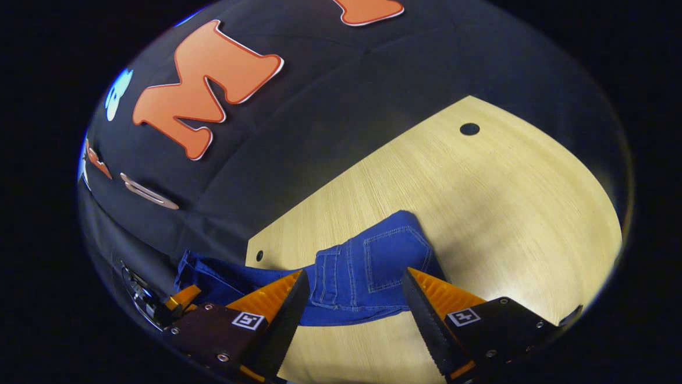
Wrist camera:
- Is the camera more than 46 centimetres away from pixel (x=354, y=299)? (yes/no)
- no
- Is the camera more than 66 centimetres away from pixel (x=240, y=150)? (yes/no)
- no
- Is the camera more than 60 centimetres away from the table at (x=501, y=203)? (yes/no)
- no
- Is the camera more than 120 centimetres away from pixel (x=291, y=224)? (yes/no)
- no
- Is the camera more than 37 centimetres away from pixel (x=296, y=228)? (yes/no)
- yes
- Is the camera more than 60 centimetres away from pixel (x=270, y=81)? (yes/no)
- no
